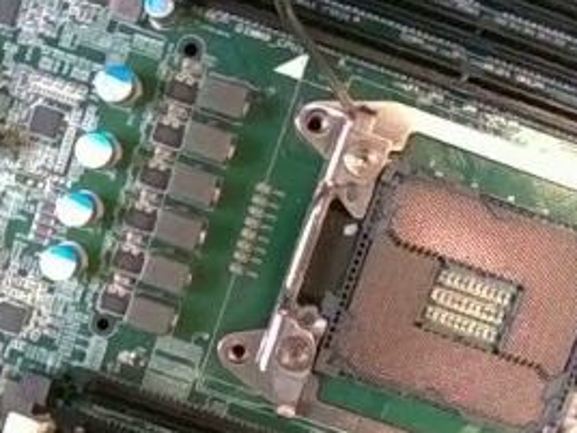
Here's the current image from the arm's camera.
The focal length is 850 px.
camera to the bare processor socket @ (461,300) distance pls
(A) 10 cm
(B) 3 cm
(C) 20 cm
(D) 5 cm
C
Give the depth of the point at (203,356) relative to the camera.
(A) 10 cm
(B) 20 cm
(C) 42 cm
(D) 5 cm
B
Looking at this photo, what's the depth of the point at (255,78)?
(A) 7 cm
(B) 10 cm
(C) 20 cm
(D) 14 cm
C
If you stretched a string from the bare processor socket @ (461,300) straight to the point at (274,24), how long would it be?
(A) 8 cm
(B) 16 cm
A
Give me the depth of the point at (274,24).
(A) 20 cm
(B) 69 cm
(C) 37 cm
A
